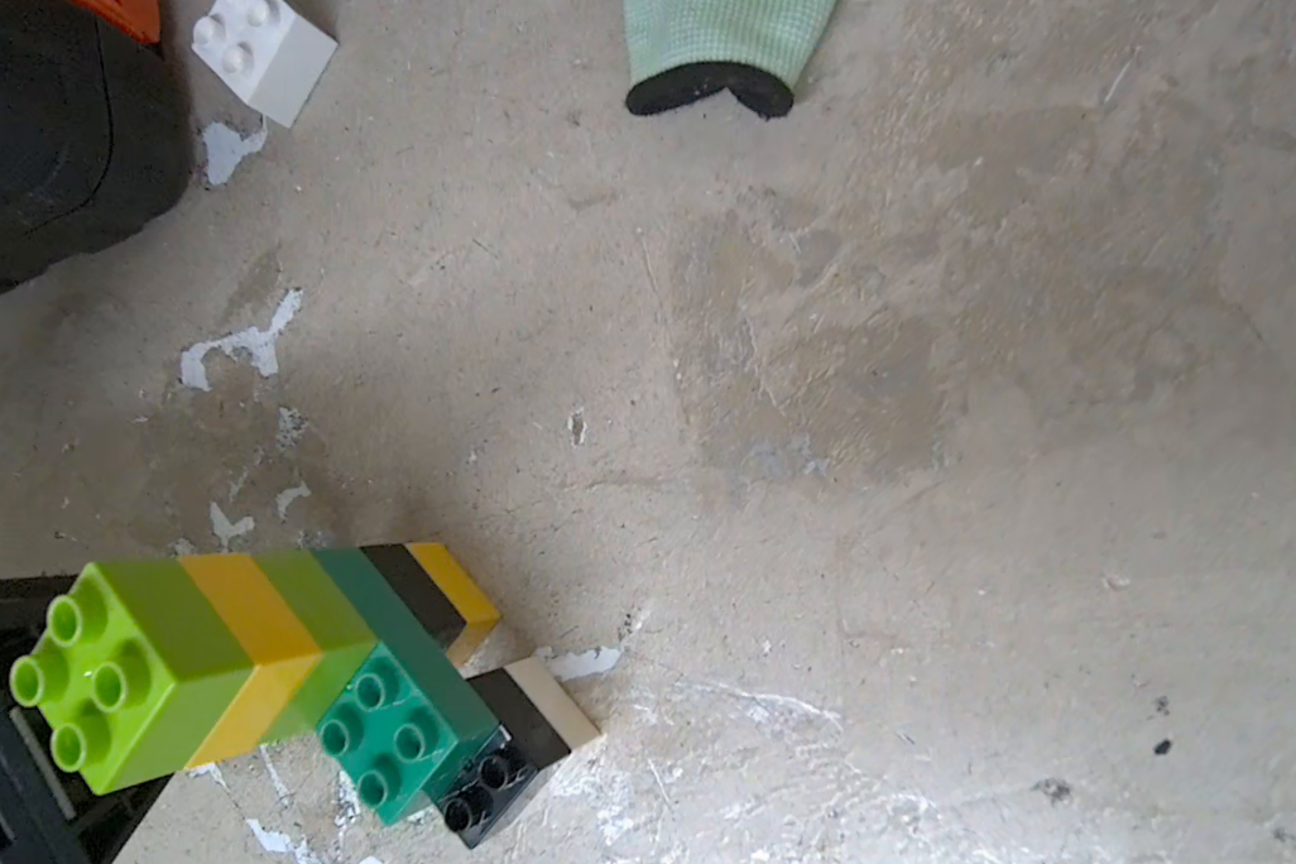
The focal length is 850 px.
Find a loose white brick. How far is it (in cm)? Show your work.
Position in the image: (263, 44)
Edges: (224, 87), (293, 7)
Apparent span = √((293 - 224)² + (87 - 7)²) = 106 px
Actual span ≈ 3.3 cm
Distance = focal length × actual span / apparent span = 850 × 3.3 / 106 = 26.5 cm
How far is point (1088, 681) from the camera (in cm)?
21.6
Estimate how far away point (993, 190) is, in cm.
22.1
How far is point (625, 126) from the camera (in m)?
0.255
